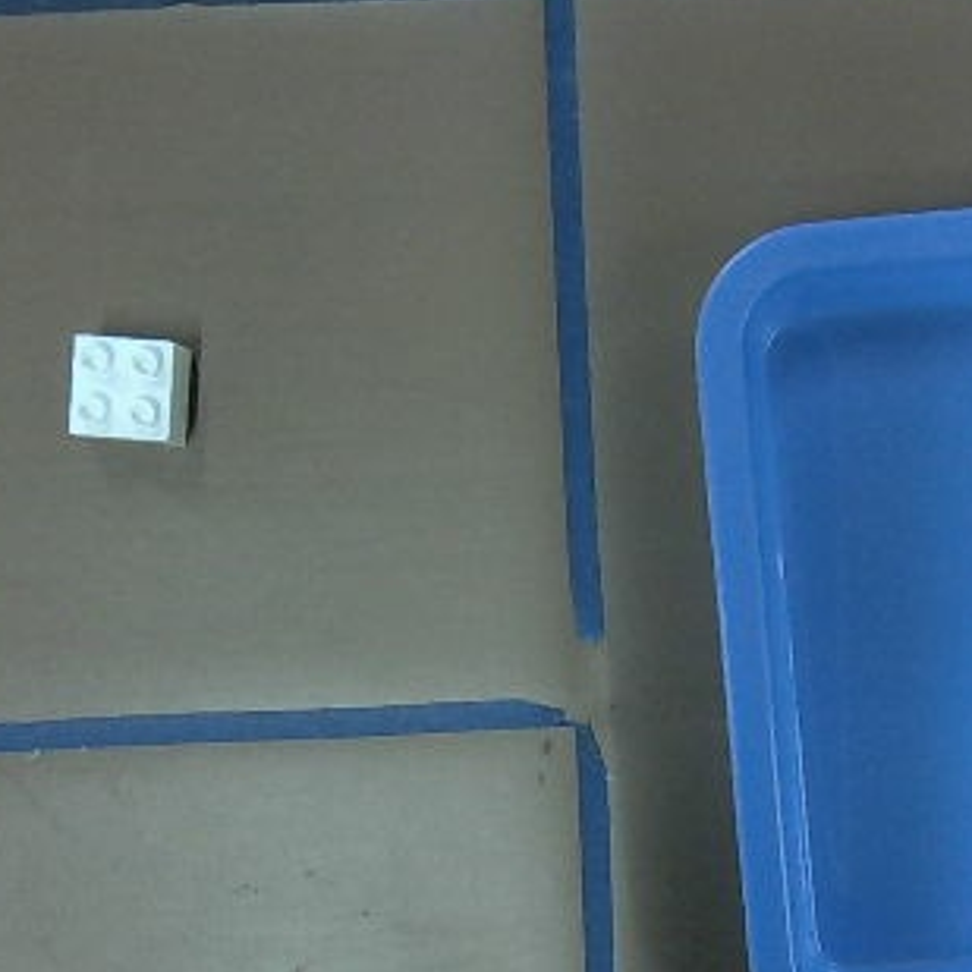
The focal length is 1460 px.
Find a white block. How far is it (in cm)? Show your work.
Location: (130, 379)
Edge pixels: (74, 386), (190, 393)
Apparent span = √((190 - 74)² + (393 - 386)²) = 116 px
Actual span ≈ 3.6 cm
Depth = focal length × actual span / apparent span = 1460 × 3.6 / 116 = 45.3 cm
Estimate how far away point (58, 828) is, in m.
0.488
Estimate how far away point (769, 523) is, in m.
0.480
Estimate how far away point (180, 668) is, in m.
0.486
